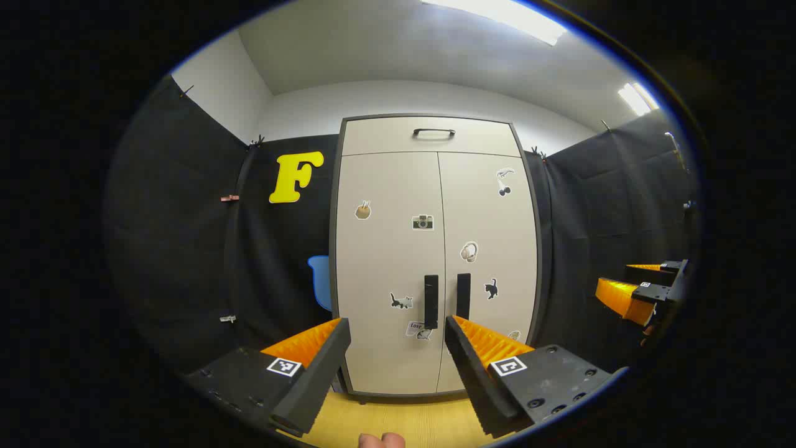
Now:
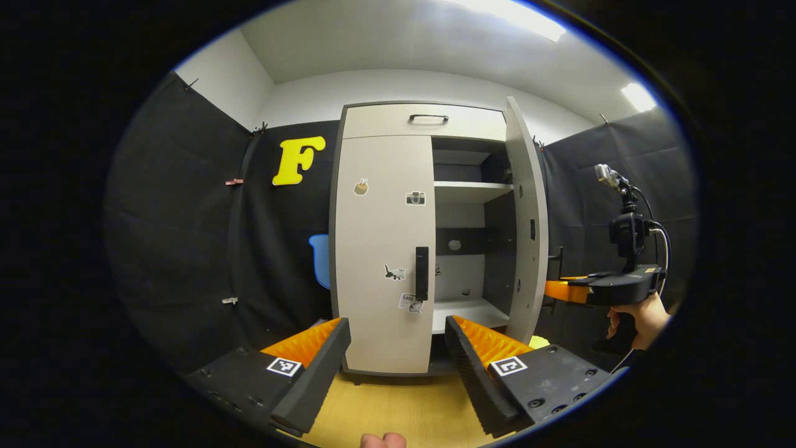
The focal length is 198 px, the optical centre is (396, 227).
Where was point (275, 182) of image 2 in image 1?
[271, 199]
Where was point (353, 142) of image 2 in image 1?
[353, 158]
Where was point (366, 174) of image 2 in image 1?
[368, 194]
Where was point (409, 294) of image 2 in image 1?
[417, 321]
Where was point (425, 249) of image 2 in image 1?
[435, 277]
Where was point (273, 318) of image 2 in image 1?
[273, 338]
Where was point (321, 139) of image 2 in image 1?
[319, 155]
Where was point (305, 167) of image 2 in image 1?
[302, 184]
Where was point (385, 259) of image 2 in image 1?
[391, 286]
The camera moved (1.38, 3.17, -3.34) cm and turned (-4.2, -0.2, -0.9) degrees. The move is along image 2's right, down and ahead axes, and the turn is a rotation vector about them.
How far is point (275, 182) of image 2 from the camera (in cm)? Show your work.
Match in image 1: (271, 199)
Lens distortion: too large to triangulate
Estimated depth ≈ 83.8 cm
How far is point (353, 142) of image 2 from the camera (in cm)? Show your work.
Match in image 1: (353, 158)
Lens distortion: too large to triangulate
Estimated depth ≈ 49.4 cm
